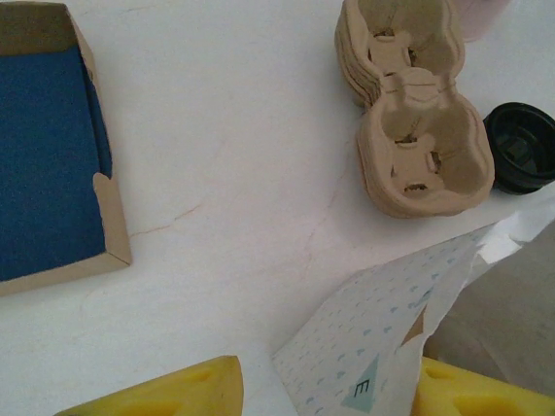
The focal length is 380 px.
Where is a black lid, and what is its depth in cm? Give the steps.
Position in the image: (530, 146)
Edge pixels: (522, 103), (537, 189)
Apparent span = √((537 - 522)² + (189 - 103)²) = 87 px
Real span ≈ 8.9 cm
Depth = focal length · real span / apparent span = 380 · 8.9 / 87 = 38.9 cm
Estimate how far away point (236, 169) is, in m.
0.351
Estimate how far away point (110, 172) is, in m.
0.307
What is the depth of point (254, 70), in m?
0.377
